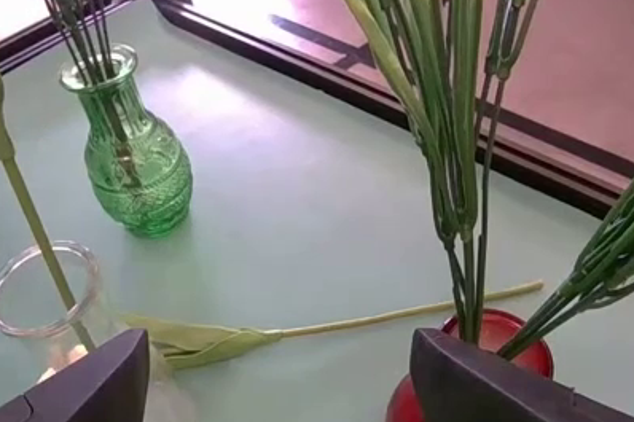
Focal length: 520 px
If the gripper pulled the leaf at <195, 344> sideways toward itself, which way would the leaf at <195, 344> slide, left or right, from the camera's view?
right
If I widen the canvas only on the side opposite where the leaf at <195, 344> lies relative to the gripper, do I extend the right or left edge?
right
